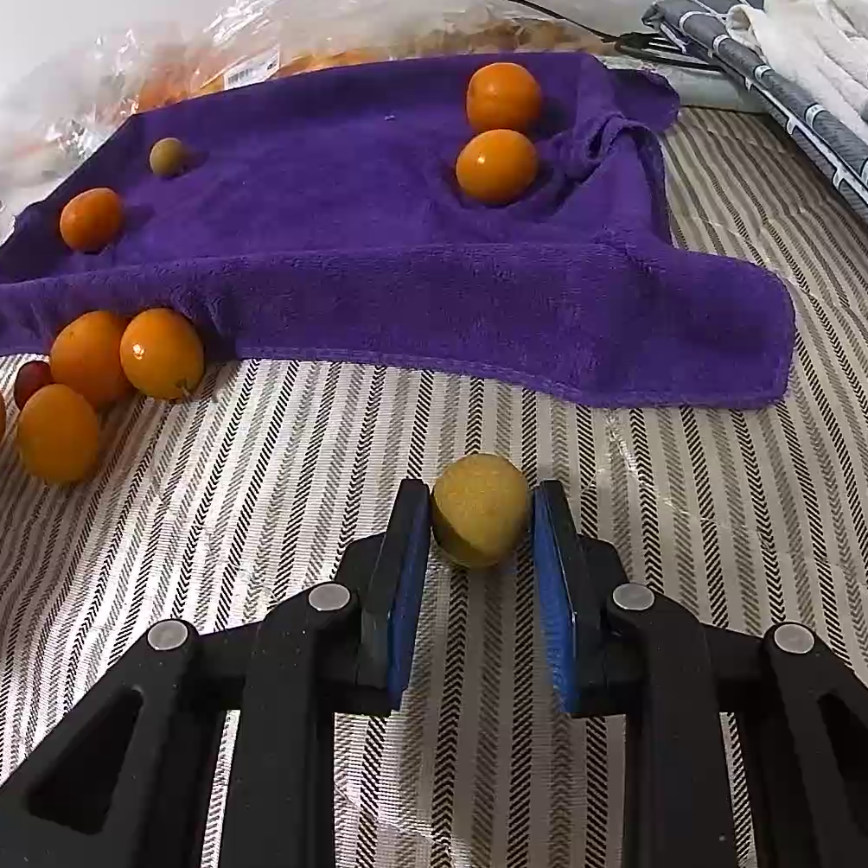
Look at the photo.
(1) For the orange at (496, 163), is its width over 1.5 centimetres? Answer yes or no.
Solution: Yes
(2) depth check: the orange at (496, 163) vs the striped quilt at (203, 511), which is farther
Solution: The orange, I'd say.
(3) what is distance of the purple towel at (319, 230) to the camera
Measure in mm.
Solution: The purple towel at (319, 230) sits about 221 millimetres away.
